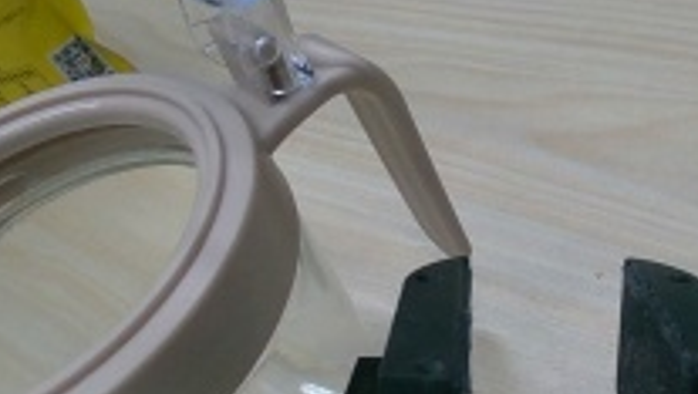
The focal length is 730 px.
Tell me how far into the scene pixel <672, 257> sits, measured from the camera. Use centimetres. Close to 18.4 centimetres.
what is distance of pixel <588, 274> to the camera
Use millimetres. The depth is 190 millimetres.
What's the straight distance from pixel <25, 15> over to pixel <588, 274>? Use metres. About 0.201 metres apart.
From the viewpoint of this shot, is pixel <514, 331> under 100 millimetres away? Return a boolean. false
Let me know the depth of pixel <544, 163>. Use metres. 0.224 metres from the camera.
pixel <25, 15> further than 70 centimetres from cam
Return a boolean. false
